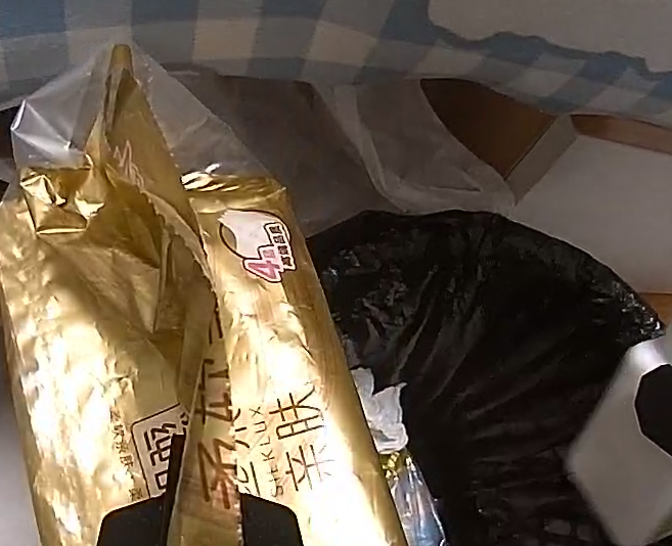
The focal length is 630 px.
From the bin near (x=506, y=351), how far is the bottle near (x=626, y=458)? A rough figure will do. Use a full sentence.

The bin near (x=506, y=351) and the bottle near (x=626, y=458) are 0.19 metres apart.

What is the Euclidean distance between point (x=561, y=198) and the gold foil wrapper near (x=138, y=351)? A rough figure will do. Use a full sentence.

In the real scene, point (x=561, y=198) and the gold foil wrapper near (x=138, y=351) are separated by 0.23 metres, point to point.

Find the distance between point (x=596, y=66) and point (x=244, y=52). A rough figure will do. Use a full sentence.

The direct distance between point (x=596, y=66) and point (x=244, y=52) works out to 0.10 metres.

Estimate depth: point (x=244, y=52). A rough figure will do. Use a full sentence.

Point (x=244, y=52) has a depth from the camera of 0.15 metres.

which is nearer, the gold foil wrapper near (x=138, y=351) or the bin near (x=506, y=351)
Use a full sentence.

Of the gold foil wrapper near (x=138, y=351) and the bin near (x=506, y=351), the lower depth value goes to the gold foil wrapper.

How far back from the lens is point (x=596, y=66)? A rough figure will do. Use a full sentence.

The depth of point (x=596, y=66) is 0.16 metres.

